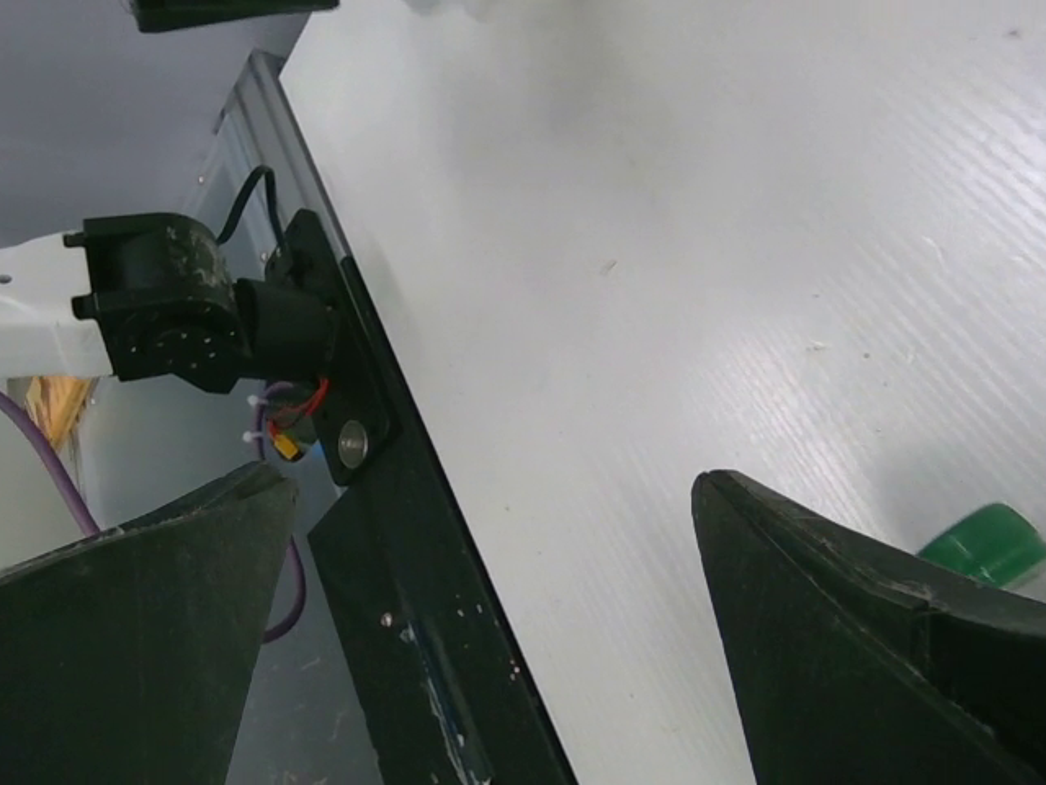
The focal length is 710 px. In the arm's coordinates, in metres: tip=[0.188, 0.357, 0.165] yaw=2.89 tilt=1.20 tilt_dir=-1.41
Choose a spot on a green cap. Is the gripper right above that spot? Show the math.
Green cap: at (991, 547)
Going straight down, the gripper lands at: (797, 488)
Error right in the image ≈ 0.066 m
Error up in the image ≈ -0.016 m
Image right, in the arm's axes = (cos(yaw), sin(yaw)) = (cos(2.89), sin(2.89)) = (-0.969, 0.249)
Image up, in the arm's axes = (-sin(yaw), cos(yaw)) = (-0.249, -0.969)
Move = error right · image right + error up · image up = 0.066 · (-0.969, 0.249) + (-0.016) · (-0.249, -0.969) = (-0.060, 0.032) m
Goal = tip + move = (0.188, 0.357) + (-0.060, 0.032) = (0.128, 0.389) m
Length of the move = √((-0.060)² + 0.032²) = 0.068 m
Lined up (within 0.02 m)? 0.068 ≥ 0.02, so no
